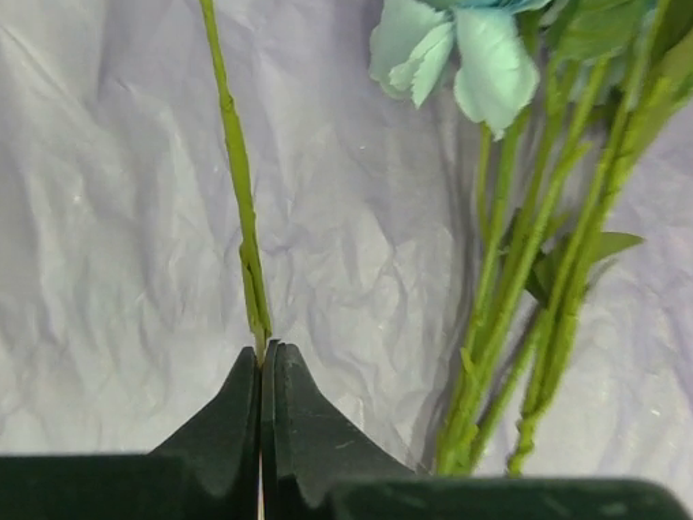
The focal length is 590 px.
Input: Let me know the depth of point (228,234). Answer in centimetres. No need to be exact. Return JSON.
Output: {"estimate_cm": 17}
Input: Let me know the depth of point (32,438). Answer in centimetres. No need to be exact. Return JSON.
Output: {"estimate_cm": 17}
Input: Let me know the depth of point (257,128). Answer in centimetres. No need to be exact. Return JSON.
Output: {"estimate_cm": 18}
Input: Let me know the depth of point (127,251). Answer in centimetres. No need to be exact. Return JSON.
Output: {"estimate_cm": 17}
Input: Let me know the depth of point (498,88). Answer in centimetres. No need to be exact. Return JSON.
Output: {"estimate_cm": 17}
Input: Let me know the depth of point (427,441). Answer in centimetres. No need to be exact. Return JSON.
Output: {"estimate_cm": 21}
